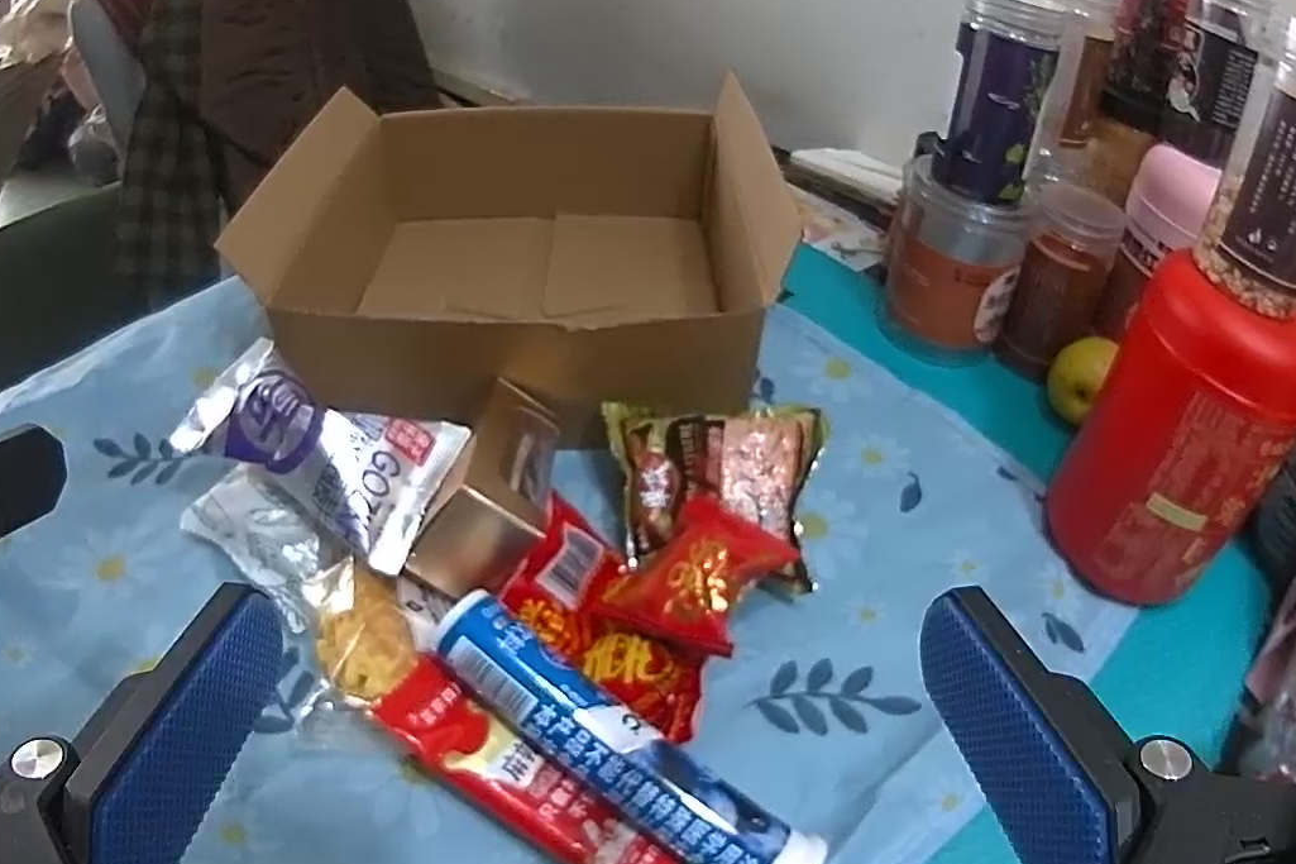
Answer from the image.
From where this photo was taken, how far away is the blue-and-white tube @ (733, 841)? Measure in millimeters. 202 mm
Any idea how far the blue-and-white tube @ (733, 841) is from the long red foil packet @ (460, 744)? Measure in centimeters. 9.4 cm
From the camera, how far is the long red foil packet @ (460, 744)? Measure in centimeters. 23.3 cm
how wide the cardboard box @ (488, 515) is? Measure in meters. 0.038 m
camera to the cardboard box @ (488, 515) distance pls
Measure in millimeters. 269 mm
